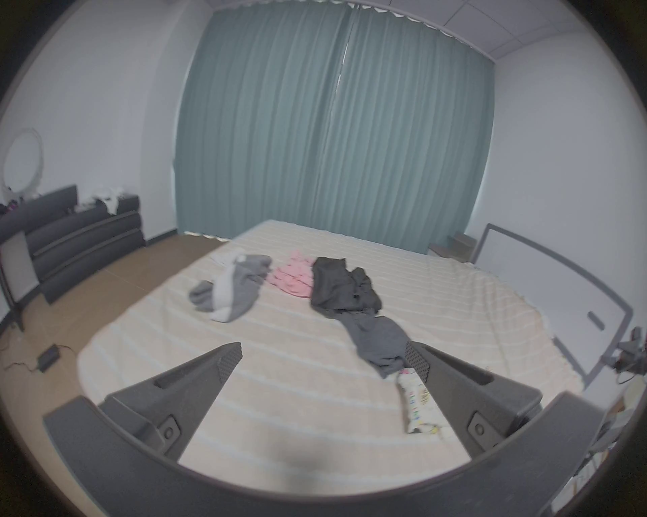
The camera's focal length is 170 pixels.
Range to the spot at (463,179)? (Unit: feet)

4.6

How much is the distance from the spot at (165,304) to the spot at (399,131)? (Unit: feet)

6.4

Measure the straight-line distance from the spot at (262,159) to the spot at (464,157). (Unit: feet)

6.6

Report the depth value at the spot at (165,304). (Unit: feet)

1.3

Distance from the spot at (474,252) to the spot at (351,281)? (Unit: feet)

5.3

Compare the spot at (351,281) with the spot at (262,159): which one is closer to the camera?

spot at (351,281)

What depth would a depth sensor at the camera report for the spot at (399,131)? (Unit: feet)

4.2

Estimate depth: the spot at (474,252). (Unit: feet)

4.6

